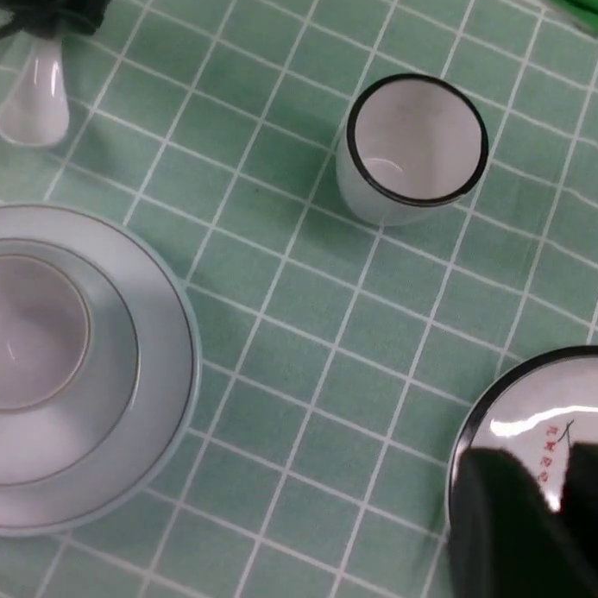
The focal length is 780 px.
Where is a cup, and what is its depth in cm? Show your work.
Pixel: (415, 143)
Opposite edges: (337, 182), (475, 109)
Apparent span = √((475 - 337)² + (182 - 109)²) = 156 px
Actual span ≈ 8.4 cm
Distance from the camera = focal length · actual span / apparent span = 780 · 8.4 / 156 = 42.0 cm
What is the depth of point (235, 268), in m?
0.467
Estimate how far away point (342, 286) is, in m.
0.473
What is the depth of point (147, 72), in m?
0.490
